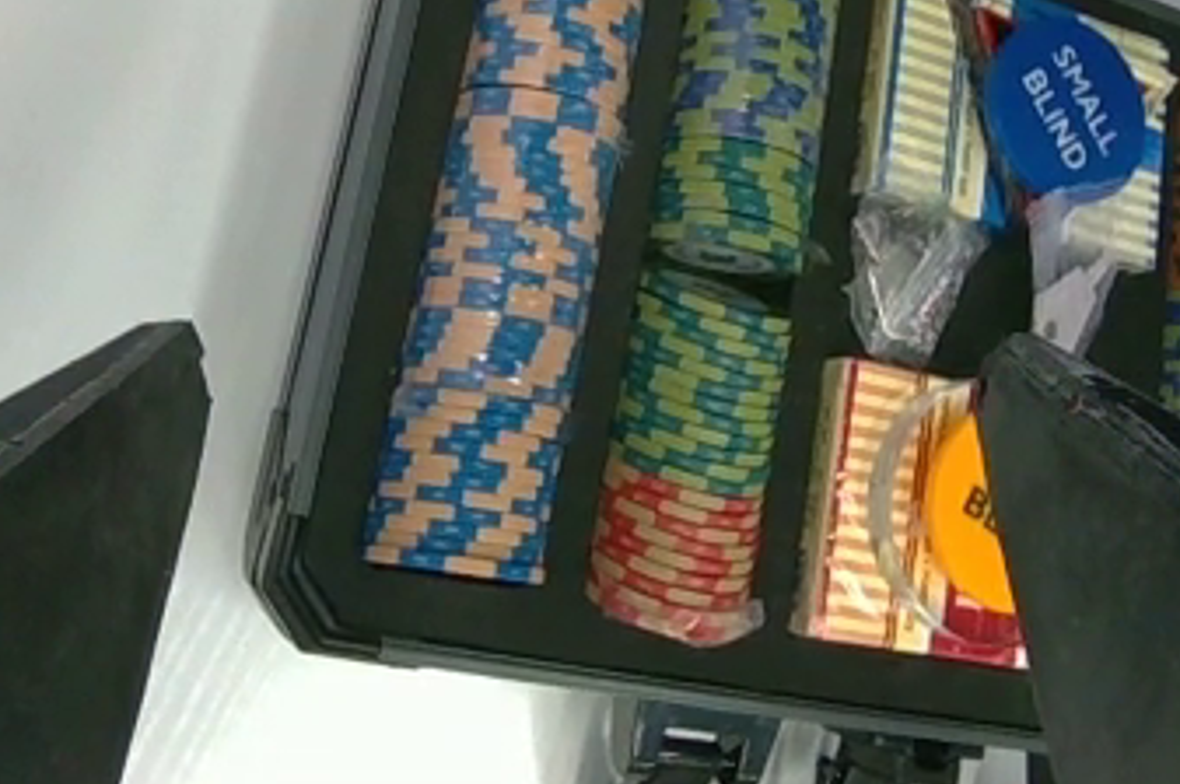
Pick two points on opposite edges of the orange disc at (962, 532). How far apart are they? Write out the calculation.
True size: about 3.8 cm
Edge pixels: (943, 438), (977, 599)
Apparent size = sqrt((977 - 943)^2 + (599 - 438)^2) = 165 px
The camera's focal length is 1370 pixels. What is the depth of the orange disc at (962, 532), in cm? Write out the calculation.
Distance from the camera = focal length * true size / apparent size = 1370 * 3.8 / 165 = 31.6 cm
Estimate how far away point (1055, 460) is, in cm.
12.4
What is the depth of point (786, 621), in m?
0.317
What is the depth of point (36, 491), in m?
0.106
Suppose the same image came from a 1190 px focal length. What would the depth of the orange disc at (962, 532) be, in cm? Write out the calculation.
Distance from the camera = focal length * true size / apparent size = 1190 * 3.8 / 165 = 27.4 cm
